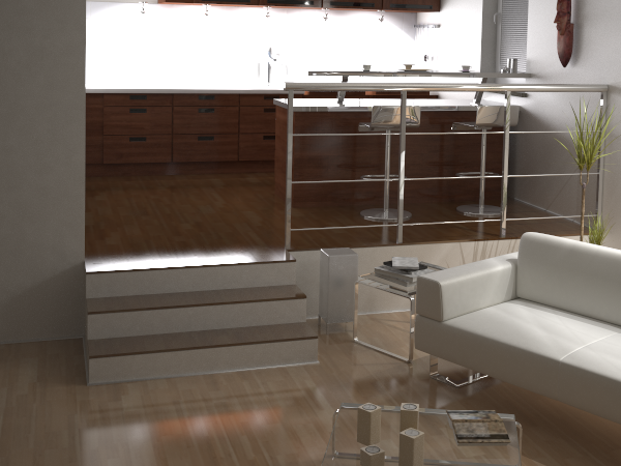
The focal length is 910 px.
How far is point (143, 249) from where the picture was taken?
574cm

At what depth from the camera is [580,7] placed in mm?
6408

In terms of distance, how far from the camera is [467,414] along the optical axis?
149 inches

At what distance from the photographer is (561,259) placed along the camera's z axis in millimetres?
4813

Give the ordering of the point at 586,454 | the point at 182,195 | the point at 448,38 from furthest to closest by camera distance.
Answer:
the point at 448,38, the point at 182,195, the point at 586,454

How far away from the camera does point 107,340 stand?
5.05 m

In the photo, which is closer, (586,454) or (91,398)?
(586,454)

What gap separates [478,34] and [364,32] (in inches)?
63.9

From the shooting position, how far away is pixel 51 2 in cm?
507

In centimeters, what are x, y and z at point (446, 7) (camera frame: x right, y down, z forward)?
(134, -220, 866)

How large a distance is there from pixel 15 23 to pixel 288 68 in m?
4.39

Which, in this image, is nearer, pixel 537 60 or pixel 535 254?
pixel 535 254

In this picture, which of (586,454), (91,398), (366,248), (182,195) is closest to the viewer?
(586,454)

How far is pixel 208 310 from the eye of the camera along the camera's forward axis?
5.19m

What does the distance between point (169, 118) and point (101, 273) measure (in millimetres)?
3343

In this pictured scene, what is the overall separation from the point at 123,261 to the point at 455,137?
3.08 m

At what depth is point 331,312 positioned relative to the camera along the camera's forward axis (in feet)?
18.4

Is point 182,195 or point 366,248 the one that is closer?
point 366,248

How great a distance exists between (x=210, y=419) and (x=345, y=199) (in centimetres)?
303

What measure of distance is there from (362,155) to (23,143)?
9.17 ft

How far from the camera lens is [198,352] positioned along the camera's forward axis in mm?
4967

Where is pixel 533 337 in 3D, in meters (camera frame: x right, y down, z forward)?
(1.07, 0.49, 4.39)

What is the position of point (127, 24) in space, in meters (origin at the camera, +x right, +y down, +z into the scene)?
(-1.76, -2.00, 8.65)
